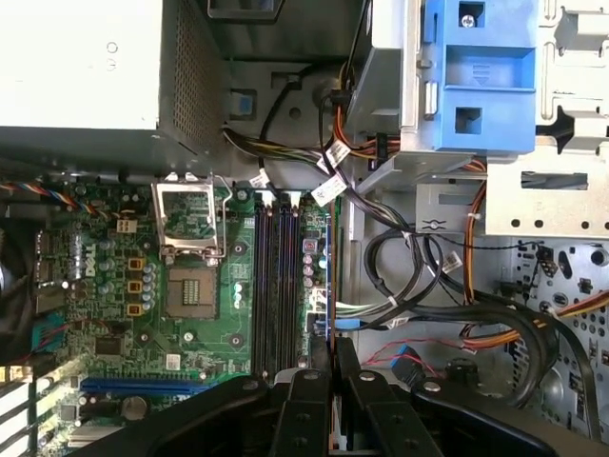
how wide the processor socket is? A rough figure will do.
4 cm
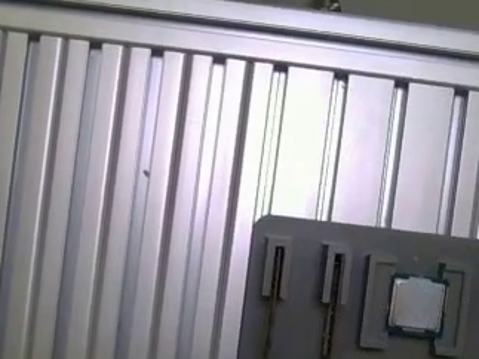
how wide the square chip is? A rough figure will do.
3 cm
